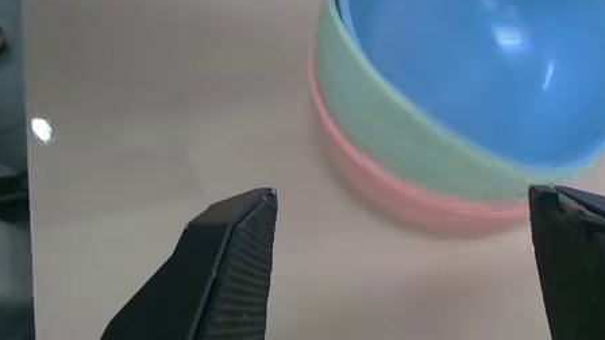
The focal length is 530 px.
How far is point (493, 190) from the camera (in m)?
0.198
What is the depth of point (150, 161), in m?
0.247
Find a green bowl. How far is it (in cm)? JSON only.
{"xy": [376, 115], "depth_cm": 19.8}
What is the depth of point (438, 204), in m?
0.210
